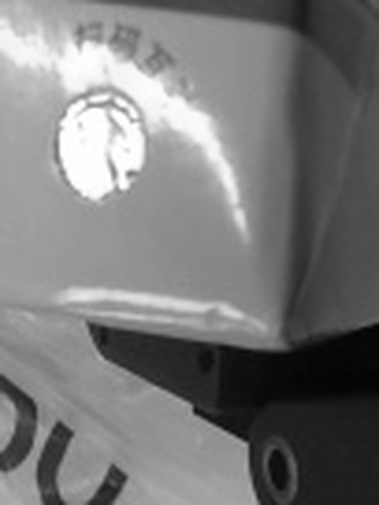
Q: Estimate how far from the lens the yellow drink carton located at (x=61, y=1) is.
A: 0.060 meters.
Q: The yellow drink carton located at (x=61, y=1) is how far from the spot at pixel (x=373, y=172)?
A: 0.029 meters.
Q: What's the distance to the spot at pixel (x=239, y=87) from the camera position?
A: 0.055 meters.
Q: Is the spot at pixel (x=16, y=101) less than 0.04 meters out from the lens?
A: No.
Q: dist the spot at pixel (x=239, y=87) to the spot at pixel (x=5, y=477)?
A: 0.192 meters.
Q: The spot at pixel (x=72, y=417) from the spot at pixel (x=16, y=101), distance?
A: 0.165 meters.
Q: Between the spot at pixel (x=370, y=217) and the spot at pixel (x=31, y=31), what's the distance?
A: 0.031 meters.
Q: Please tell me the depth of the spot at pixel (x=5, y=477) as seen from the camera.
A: 0.224 meters.
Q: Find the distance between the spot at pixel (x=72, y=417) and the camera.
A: 0.216 meters.
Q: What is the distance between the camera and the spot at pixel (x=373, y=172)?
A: 0.067 meters.
